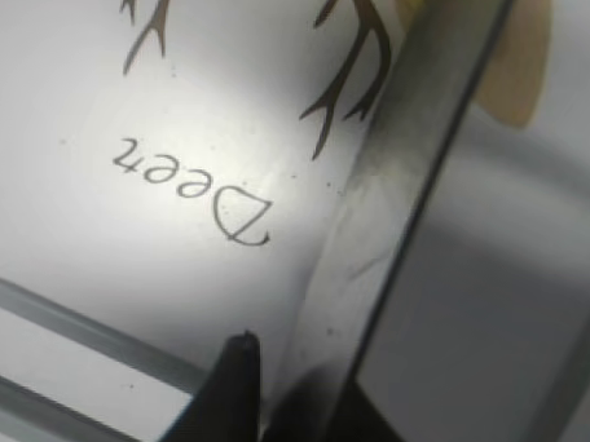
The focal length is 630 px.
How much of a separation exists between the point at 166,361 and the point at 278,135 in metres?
0.070

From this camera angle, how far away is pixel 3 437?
181 millimetres

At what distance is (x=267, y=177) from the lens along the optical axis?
16.6 centimetres

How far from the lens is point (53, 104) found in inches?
6.55

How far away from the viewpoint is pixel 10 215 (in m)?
0.171

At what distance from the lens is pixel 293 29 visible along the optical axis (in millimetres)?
160

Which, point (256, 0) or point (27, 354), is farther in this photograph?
point (27, 354)

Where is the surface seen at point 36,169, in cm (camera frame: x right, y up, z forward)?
(-7.0, 1.4, 16.9)

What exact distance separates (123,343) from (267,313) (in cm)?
4.1

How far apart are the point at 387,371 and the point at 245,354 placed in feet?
0.245

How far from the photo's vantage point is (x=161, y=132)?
166 millimetres

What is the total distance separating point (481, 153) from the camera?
0.163 meters

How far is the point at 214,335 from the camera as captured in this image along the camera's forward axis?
17.3 centimetres

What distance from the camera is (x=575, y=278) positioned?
16.7 centimetres

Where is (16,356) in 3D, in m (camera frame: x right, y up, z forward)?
(-0.080, -0.039, 0.180)

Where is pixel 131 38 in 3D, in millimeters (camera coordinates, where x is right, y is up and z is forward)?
(-42, 47, 163)

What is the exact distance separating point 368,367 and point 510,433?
0.136 feet

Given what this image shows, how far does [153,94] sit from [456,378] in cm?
11.0

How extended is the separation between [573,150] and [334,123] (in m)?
0.060
